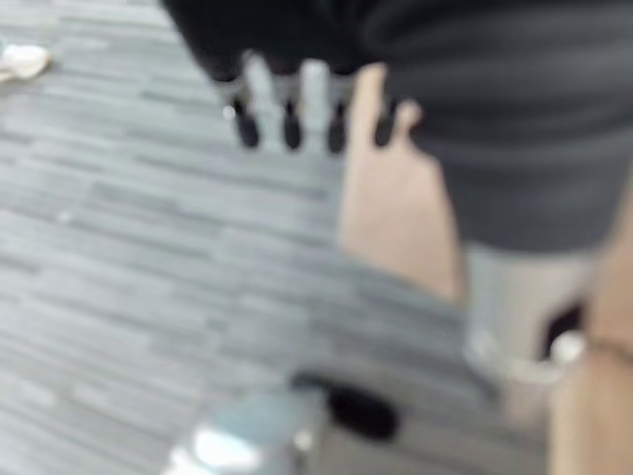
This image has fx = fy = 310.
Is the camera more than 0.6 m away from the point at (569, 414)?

nope

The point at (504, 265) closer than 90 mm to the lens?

nope

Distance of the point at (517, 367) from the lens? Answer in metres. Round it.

0.16 m

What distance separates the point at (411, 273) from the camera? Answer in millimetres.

511 mm

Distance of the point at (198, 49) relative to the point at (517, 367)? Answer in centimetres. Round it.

19 cm

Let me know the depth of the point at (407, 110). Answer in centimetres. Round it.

25 cm

